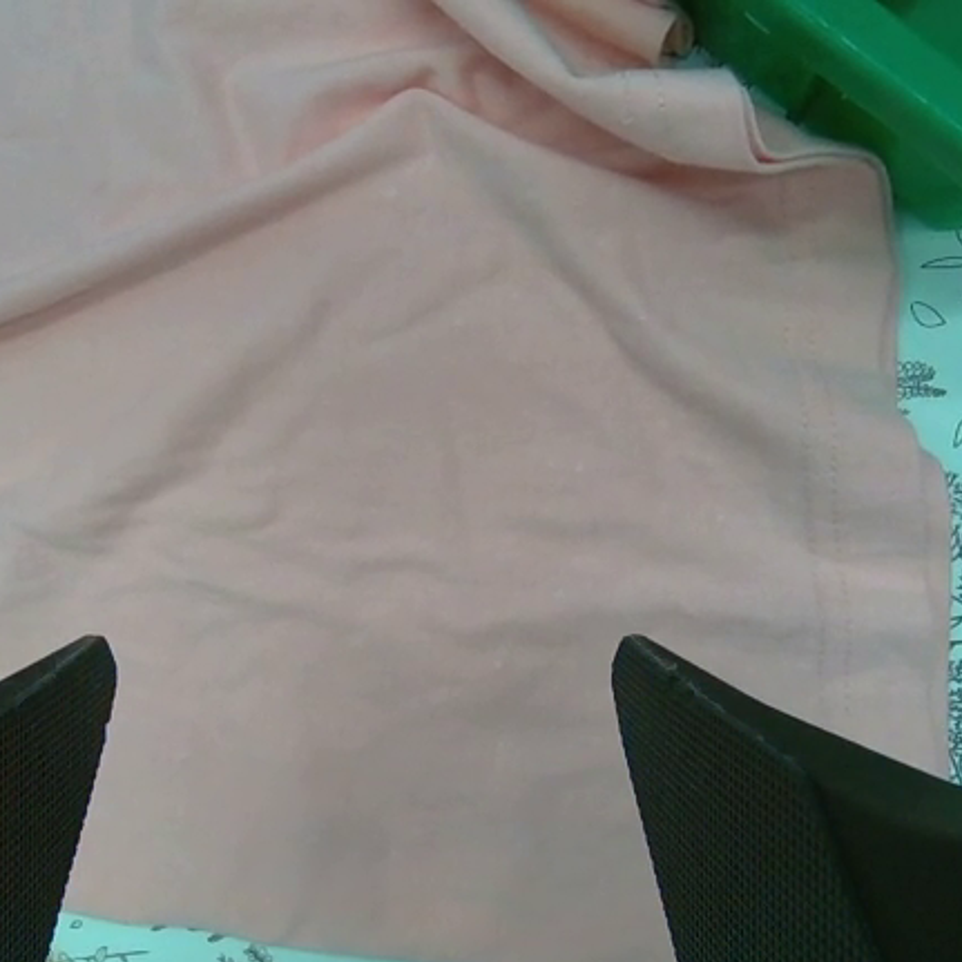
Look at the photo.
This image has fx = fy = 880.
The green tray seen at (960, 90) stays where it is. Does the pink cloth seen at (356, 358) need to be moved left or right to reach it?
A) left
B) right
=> B)
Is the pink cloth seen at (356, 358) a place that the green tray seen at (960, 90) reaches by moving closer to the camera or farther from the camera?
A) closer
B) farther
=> B)
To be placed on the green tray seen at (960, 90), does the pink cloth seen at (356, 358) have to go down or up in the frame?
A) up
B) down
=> A)
